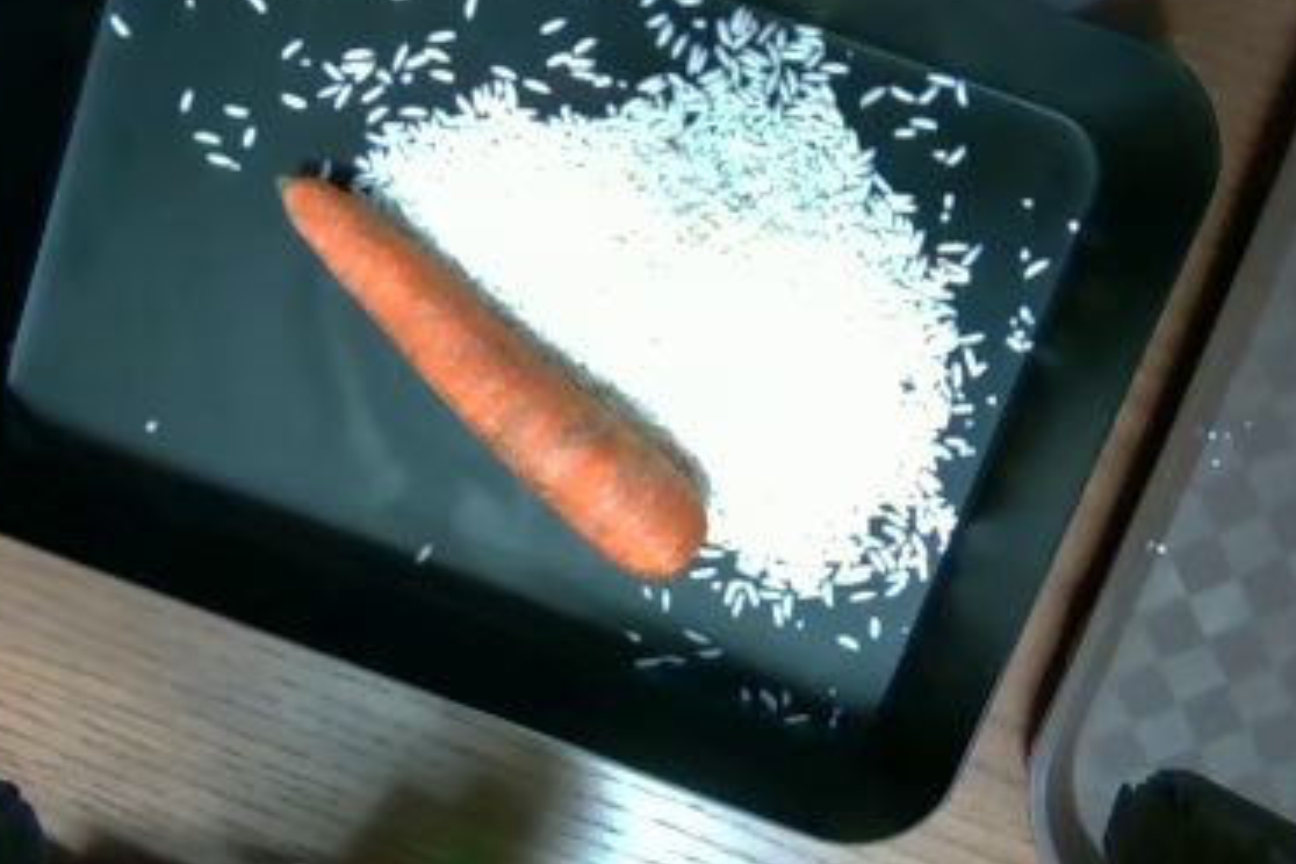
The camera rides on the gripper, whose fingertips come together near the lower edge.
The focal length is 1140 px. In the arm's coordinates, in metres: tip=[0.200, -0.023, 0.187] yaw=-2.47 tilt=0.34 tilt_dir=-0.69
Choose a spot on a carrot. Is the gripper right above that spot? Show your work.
Carrot: pixel (597, 468)
Where the gripper would land: (619, 490)
Offset right in the image ~ -0.006 m
Offset up in the image ~ 0.006 m
Image right, in the arm's axes = (cos(yaw), sin(yaw)) = (cos(-2.47), sin(-2.47)) = (-0.783, -0.622)
Image up, in the arm's axes = (-sin(yaw), cos(yaw)) = (0.622, -0.783)
Move = offset right * image right + offset up * image up = -0.006 * (-0.783, -0.622) + 0.006 * (0.622, -0.783) = (0.008, -0.001) m
New position = tip + move = (0.200, -0.023) + (0.008, -0.001) = (0.208, -0.024) m
Length of the move = sqrt(0.008**2 + (-0.001)**2) = 0.008 m
Lined up (within 0.02 m)? 0.008 < 0.02, so yes
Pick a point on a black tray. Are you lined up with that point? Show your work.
Black tray: pixel (15, 440)
Where the gripper would land: (619, 490)
Offset right in the image ~ -0.164 m
Offset up in the image ~ 0.005 m
Image right, in the arm's axes = (cos(yaw), sin(yaw)) = (cos(-2.47), sin(-2.47)) = (-0.783, -0.622)
Image up, in the arm's axes = (-sin(yaw), cos(yaw)) = (0.622, -0.783)
Move = offset right * image right + offset up * image up = -0.164 * (-0.783, -0.622) + 0.005 * (0.622, -0.783) = (0.132, 0.098) m
New position = tip + move = (0.200, -0.023) + (0.132, 0.098) = (0.332, 0.075) m
Length of the move = sqrt(0.132**2 + 0.098**2) = 0.164 m
Lined up (within 0.02 m)? 0.164 >= 0.02, so no
